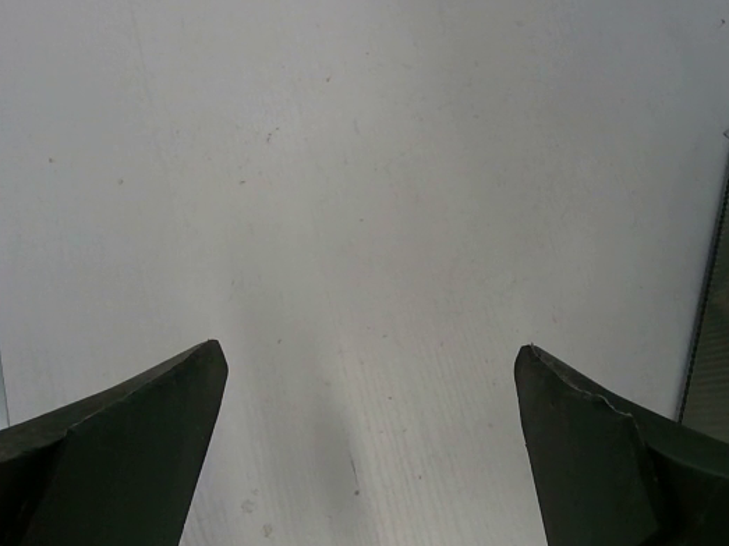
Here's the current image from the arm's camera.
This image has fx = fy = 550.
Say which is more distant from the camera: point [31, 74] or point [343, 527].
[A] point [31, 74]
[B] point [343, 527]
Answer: A
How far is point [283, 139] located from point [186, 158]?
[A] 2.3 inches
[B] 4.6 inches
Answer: A
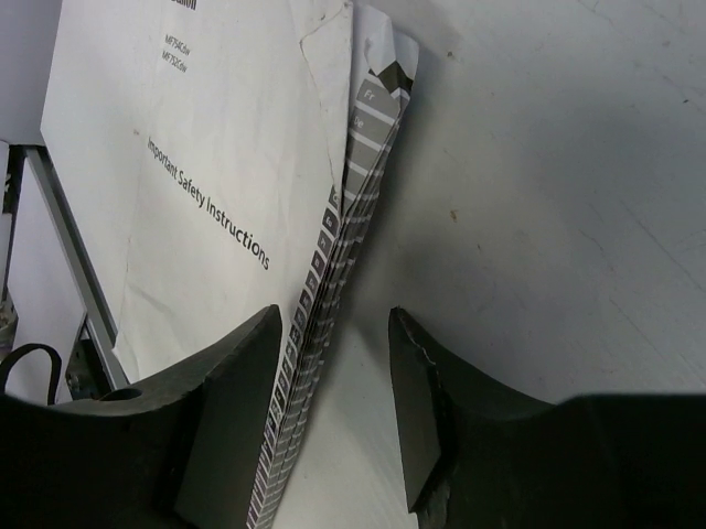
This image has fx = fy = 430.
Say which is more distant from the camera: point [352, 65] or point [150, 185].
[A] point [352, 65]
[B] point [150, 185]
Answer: B
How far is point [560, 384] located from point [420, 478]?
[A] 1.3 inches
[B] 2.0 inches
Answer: B
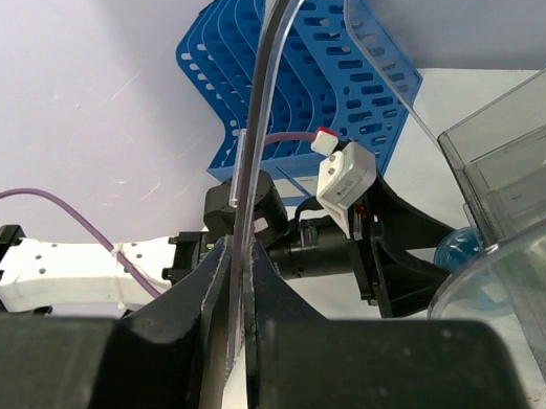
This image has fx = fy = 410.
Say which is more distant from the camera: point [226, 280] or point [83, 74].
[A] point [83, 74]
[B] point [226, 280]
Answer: A
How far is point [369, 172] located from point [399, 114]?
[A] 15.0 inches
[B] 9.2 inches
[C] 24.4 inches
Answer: A
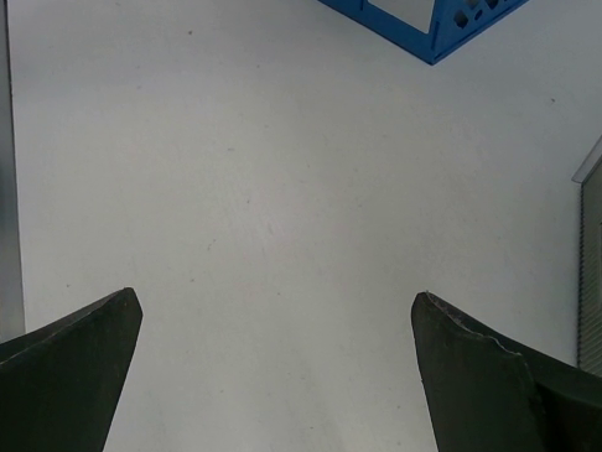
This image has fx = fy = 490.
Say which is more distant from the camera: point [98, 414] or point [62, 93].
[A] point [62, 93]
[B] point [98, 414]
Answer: A
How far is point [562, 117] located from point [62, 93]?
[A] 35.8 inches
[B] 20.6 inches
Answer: B
